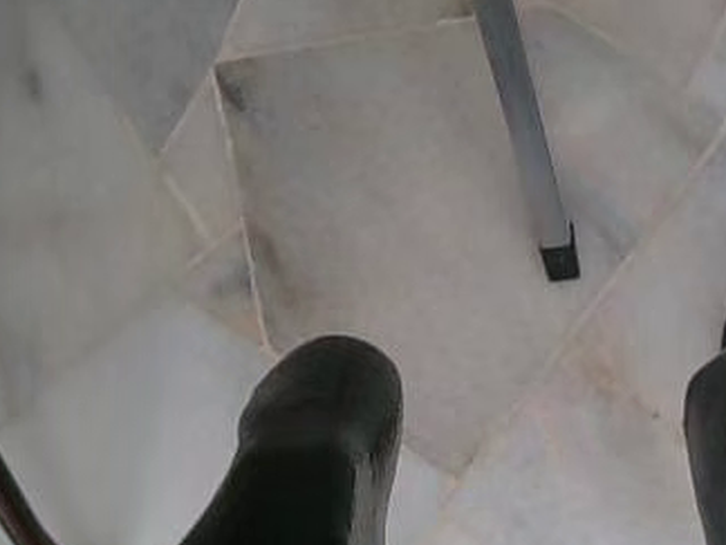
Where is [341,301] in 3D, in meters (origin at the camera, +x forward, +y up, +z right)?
(0.639, -0.022, -0.014)

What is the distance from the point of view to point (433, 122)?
2.035ft

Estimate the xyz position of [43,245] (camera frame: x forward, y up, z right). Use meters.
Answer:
(0.700, 0.018, -0.233)

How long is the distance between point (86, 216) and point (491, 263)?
30.1 cm

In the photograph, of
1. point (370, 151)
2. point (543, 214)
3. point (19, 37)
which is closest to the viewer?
point (543, 214)

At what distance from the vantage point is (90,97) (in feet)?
2.265

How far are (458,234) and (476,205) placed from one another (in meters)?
0.023

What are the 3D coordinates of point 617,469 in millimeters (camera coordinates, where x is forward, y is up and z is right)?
(583, -133, 170)

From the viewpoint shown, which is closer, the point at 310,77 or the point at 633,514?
the point at 633,514

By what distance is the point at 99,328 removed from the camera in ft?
2.261

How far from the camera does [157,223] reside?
26.63 inches

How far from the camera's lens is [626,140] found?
1.917 ft

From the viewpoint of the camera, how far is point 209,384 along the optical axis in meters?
0.667

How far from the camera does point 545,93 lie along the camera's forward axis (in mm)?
599

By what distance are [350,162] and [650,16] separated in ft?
0.725

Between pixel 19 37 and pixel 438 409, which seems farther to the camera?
pixel 19 37

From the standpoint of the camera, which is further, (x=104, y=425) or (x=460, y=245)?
(x=104, y=425)

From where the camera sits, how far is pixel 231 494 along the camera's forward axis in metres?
0.076

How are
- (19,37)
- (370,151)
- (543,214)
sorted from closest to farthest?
(543,214)
(370,151)
(19,37)

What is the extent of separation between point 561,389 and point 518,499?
8.2 centimetres

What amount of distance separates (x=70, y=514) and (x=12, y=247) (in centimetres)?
20.4

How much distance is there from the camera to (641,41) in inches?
22.94
